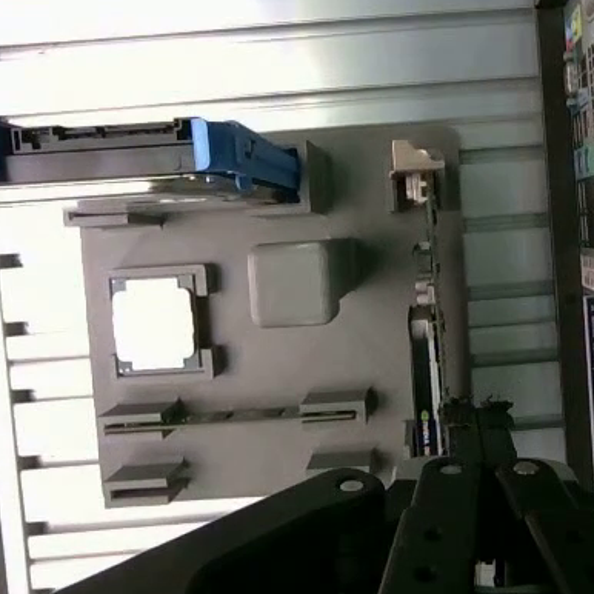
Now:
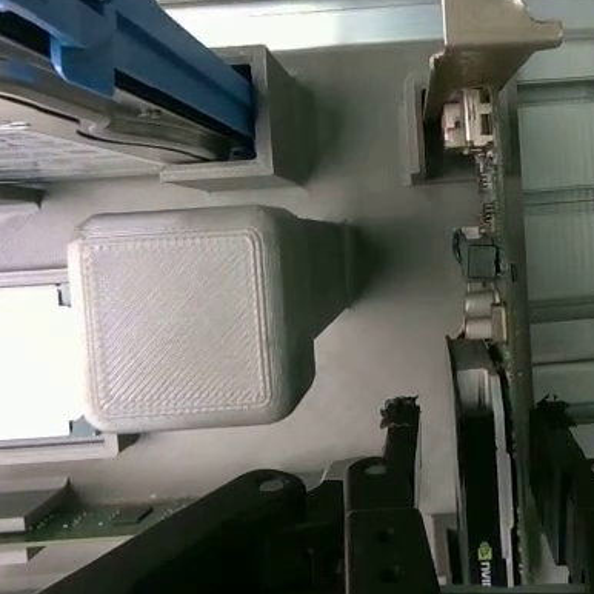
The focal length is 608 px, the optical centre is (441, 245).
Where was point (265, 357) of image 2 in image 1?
[322, 298]
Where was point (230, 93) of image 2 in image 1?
[289, 169]
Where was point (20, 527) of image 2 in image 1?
[158, 419]
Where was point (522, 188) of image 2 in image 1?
[462, 216]
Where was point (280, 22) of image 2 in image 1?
[311, 111]
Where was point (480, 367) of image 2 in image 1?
[424, 319]
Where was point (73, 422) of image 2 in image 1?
[186, 359]
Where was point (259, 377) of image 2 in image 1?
[320, 305]
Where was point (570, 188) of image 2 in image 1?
[493, 215]
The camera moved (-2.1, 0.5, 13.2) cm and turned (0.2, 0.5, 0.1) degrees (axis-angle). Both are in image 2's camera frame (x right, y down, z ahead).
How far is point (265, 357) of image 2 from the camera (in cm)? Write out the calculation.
In image 1: (322, 298)
Lens distortion: small
Without the rotation = (322, 298) rotated by (-0.2, -0.5, -0.1) degrees = (317, 300)
Disparity in y = 300 - 357 = -57 px
Pixels from centre = 300 - 245 = 55 px
Depth = (focal length * move down - pixels from centre * move ahead) / disparity = (608 * 0.5 - 55 * 13.2) / (-57) = (304 - 726) / (-57) = -422 / (-57) = 7.4 cm
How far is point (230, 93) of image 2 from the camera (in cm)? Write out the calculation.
In image 1: (289, 169)
Lens distortion: small
Without the rotation = (289, 169) rotated by (-0.2, -0.5, -0.1) degrees = (283, 171)
Disparity in y = 171 - 93 = 78 px
Pixels from centre = 171 - 245 = -74 px
Depth = (focal length * move down - pixels from centre * move ahead) / disparity = (608 * 0.5 - (-74) * 13.2) / 78 = (304 - (-976.8)) / 78 = 1280.8 / 78 = 16.4 cm
